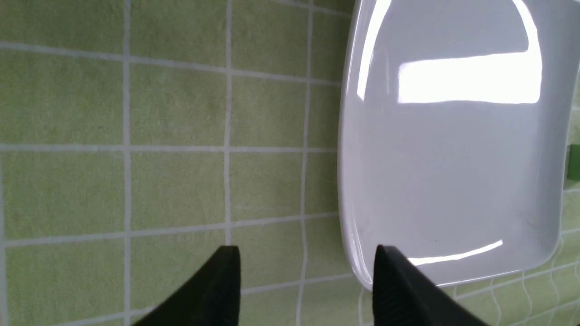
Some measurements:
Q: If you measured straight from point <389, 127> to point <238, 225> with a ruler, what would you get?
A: 11.2 centimeters
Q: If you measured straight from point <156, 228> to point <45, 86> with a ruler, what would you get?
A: 7.7 centimeters
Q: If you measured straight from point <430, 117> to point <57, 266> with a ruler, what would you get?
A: 22.9 centimeters
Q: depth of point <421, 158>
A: 27.4 centimeters
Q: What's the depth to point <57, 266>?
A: 17.5 centimeters
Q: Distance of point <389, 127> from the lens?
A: 25.6 centimeters
